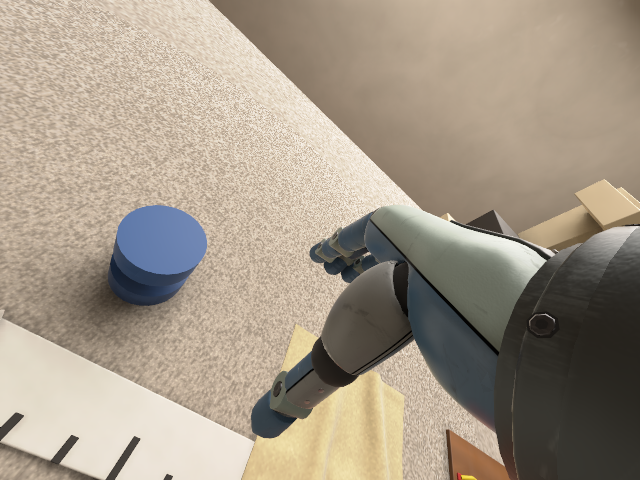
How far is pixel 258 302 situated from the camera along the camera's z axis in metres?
0.347

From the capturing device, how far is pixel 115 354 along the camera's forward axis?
234 millimetres

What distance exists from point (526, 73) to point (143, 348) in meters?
1.781

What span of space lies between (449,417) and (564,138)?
163.5 centimetres

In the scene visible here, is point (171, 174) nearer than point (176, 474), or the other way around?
point (176, 474)

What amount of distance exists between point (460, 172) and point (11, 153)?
183.7 centimetres

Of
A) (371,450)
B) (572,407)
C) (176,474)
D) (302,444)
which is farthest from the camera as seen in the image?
(371,450)

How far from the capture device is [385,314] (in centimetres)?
7.4

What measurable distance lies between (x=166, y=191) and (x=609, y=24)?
1.802 meters

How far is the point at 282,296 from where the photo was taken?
1.232 feet

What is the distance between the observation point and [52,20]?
14.29 inches

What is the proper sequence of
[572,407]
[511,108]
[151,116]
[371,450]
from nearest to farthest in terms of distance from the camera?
1. [572,407]
2. [371,450]
3. [151,116]
4. [511,108]

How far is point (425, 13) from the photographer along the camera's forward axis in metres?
1.207

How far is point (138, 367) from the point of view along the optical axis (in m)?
0.240

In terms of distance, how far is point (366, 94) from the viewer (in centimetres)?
148.2

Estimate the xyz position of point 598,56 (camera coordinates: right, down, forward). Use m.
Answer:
(1.236, -0.814, 1.151)

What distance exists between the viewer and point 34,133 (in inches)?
11.05

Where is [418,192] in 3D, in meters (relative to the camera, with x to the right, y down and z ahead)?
(0.675, -0.325, 1.778)

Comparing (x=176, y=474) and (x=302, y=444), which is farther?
(x=302, y=444)

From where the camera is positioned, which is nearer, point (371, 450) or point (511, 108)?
point (371, 450)

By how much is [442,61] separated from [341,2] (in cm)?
57.3

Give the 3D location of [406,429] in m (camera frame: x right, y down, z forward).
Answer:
(0.132, 0.290, 0.397)

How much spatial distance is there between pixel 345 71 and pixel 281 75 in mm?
877
